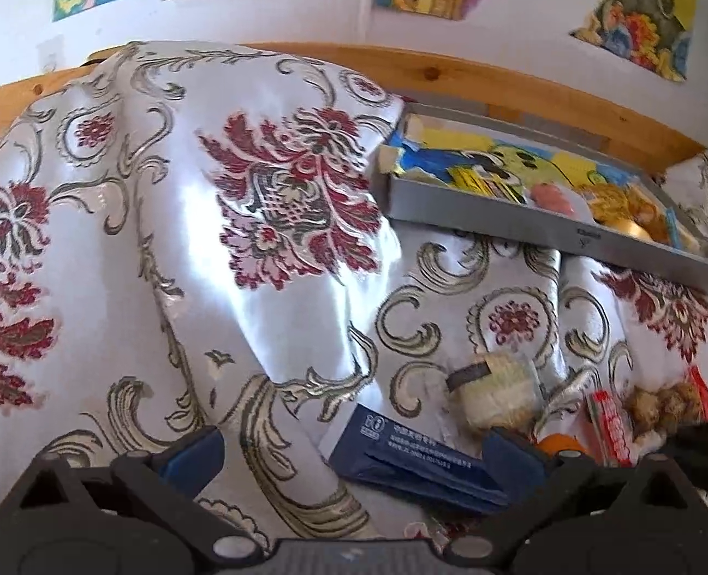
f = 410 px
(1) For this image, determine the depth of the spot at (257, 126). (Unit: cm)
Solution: 30.4
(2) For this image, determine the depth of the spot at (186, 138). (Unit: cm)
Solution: 25.5
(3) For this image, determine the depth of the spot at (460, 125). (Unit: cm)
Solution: 48.5
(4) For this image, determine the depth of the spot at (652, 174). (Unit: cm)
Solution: 47.5
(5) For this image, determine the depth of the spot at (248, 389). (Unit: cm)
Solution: 16.5
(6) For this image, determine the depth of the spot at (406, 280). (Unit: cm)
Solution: 30.9
